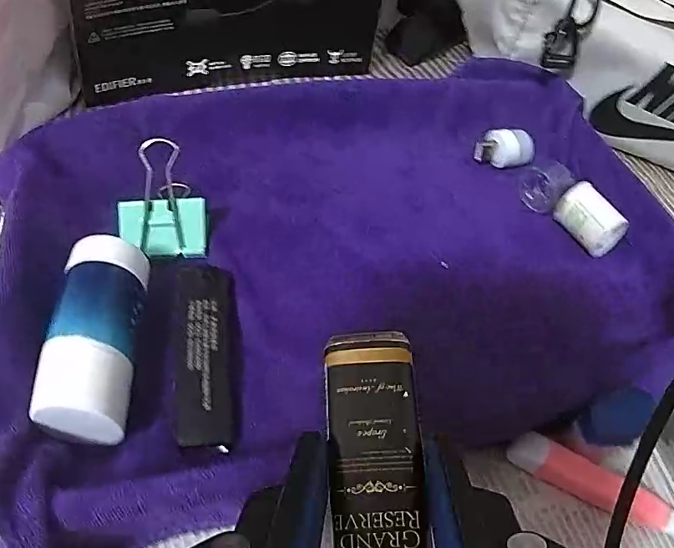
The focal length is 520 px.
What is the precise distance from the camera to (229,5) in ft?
0.962

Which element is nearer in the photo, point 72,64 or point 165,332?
point 165,332

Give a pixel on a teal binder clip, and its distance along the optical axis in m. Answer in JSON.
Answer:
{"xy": [163, 223], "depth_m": 0.225}

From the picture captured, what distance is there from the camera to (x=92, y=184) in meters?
0.245

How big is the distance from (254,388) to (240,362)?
0.041 ft

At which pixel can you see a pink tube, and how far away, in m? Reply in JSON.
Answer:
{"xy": [593, 482], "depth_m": 0.166}

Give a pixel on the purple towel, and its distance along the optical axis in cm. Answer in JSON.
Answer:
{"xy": [367, 240], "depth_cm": 24.8}

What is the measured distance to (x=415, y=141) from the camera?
300 mm

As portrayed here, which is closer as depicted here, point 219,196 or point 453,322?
point 453,322

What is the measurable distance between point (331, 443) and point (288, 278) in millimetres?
119

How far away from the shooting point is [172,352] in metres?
0.195

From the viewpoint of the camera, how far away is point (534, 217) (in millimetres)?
273

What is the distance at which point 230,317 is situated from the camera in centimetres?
20.3

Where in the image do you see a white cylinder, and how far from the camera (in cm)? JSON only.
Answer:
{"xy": [589, 219], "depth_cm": 24.6}

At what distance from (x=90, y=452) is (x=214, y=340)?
6.4 centimetres

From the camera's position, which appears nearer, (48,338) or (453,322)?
(48,338)

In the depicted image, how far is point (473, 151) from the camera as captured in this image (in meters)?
0.304

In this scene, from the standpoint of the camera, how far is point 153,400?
0.595 ft

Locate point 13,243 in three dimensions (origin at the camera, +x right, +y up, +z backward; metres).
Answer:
(-0.141, 0.016, -0.191)

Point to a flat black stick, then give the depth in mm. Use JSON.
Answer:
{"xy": [205, 361], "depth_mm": 185}

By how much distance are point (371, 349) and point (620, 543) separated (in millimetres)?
141

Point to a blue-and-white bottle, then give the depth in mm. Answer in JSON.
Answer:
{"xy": [92, 340], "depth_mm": 161}

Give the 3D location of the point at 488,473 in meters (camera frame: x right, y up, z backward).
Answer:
(0.058, -0.077, -0.181)
